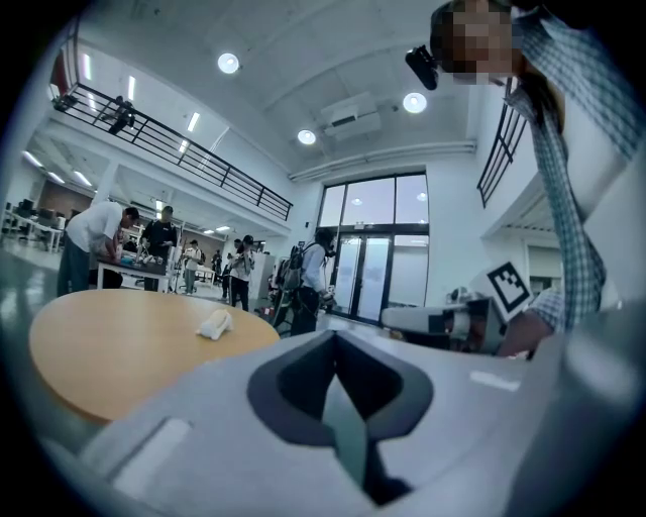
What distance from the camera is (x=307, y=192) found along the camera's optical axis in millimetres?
4638

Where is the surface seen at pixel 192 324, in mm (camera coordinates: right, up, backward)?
(-548, -277, -464)

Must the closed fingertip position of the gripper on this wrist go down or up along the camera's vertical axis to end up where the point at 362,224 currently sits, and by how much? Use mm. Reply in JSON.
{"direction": "up", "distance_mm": 874}

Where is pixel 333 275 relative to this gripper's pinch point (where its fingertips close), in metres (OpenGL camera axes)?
(0.141, -0.433, -3.799)

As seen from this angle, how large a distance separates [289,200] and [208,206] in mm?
2539

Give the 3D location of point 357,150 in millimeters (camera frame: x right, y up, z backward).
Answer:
(855, 3023, -3803)

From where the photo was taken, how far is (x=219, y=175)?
2.92 meters

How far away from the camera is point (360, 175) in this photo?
12.850 ft

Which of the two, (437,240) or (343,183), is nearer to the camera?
(437,240)

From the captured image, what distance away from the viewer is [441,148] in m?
2.65

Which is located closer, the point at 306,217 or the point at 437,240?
the point at 437,240

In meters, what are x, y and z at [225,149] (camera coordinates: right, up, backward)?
(-2.642, 2.757, -3.012)

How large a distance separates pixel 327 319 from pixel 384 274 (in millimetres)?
1666

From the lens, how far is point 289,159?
4.41 metres

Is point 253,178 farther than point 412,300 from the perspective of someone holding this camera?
Yes

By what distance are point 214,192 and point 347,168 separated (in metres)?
3.48

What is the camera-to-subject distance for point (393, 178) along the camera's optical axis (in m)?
3.65

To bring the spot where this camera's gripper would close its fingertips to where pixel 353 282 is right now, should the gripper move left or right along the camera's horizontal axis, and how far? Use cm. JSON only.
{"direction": "right", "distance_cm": 63.1}

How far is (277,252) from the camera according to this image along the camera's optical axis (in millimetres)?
4676

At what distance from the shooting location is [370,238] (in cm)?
368.5

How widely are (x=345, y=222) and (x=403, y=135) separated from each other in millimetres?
2921

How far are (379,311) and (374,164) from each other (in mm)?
3768

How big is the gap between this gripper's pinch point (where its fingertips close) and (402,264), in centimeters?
350.5

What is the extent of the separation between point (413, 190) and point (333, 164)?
2.25 m

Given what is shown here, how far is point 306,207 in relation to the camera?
451.8 cm
